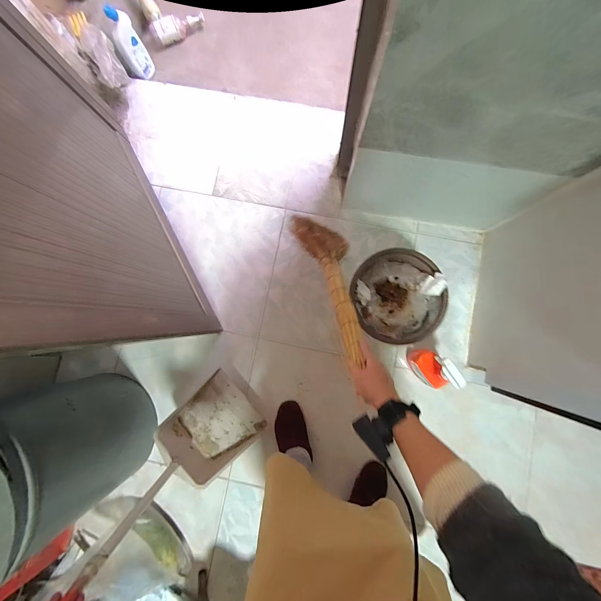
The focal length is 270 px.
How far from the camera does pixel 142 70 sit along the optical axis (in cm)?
108.6

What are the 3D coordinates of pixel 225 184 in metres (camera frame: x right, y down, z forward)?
(-0.291, -0.450, 1.062)

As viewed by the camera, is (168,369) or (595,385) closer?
(595,385)

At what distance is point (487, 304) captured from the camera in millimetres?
914

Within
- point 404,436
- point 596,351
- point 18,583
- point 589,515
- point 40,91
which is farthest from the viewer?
point 589,515

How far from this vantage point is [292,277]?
101.9 centimetres

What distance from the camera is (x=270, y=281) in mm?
1024

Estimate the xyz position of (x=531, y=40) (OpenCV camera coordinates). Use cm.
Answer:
(33.2, -37.3, 39.5)

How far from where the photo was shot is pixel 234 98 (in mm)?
1095

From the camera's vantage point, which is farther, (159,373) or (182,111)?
(182,111)

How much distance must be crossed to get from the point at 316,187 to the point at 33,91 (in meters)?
0.801

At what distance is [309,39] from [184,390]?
147.0 cm

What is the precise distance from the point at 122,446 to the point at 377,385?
32.35 inches

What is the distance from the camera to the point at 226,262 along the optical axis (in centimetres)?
103.7

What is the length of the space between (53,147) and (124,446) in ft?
2.677

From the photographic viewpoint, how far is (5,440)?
55.0 centimetres

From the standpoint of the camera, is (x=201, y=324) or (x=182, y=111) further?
(x=182, y=111)

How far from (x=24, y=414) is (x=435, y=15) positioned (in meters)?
1.057

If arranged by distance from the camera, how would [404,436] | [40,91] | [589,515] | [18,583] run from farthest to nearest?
[589,515]
[18,583]
[40,91]
[404,436]

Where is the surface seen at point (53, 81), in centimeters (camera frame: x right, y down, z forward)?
(-67.9, -60.1, 75.4)

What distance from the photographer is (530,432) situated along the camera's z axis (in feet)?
3.055

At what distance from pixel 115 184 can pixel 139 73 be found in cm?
64.0

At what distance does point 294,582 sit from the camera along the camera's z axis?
0.470 m
